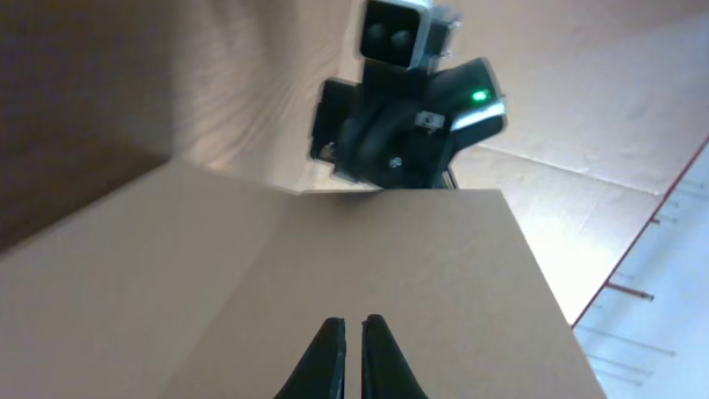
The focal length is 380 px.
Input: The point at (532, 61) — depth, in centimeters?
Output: 76.6 cm
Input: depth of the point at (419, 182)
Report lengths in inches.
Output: 10.6 in
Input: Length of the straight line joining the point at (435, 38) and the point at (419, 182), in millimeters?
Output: 95 mm
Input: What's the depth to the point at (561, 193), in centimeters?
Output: 89.3 cm
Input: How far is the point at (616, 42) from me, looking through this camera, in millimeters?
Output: 724 mm
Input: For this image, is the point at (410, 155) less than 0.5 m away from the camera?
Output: yes
